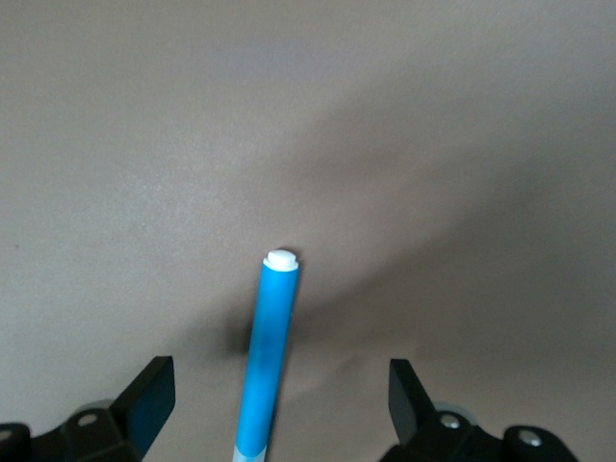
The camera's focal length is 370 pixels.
Q: Estimate the sideways and vertical offset of the blue marker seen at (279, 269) from the gripper's line of sight. (in mm)
A: 2 mm left, 44 mm up
